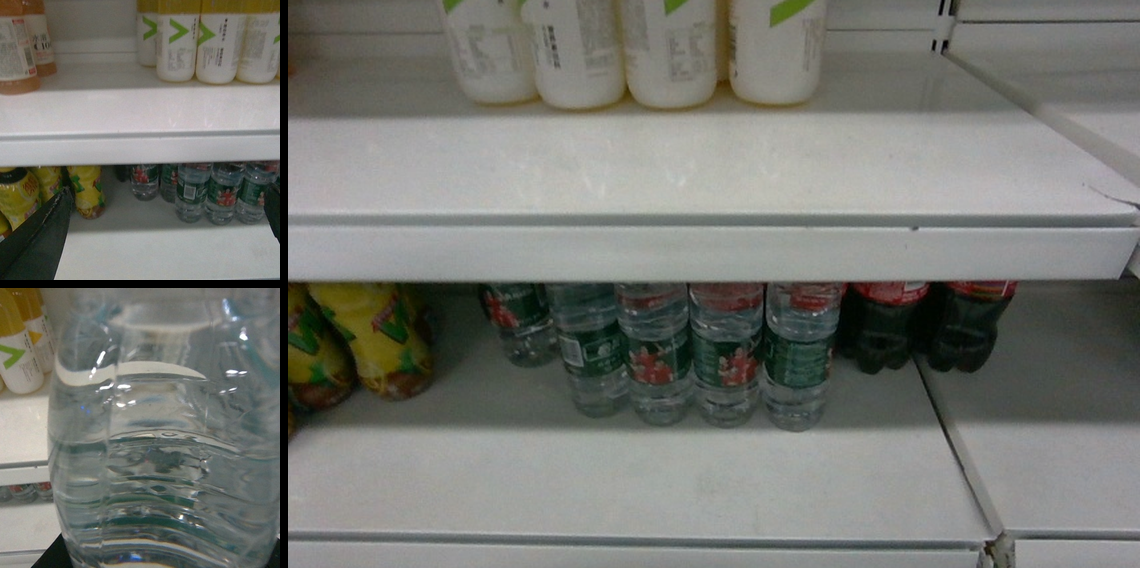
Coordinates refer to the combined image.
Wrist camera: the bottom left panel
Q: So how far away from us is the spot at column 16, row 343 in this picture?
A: 13.2 inches
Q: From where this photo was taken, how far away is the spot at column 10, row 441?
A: 12.7 inches
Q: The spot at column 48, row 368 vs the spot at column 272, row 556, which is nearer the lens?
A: the spot at column 272, row 556
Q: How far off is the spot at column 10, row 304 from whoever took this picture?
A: 12.5 inches
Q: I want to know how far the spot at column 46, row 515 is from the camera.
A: 21.7 inches
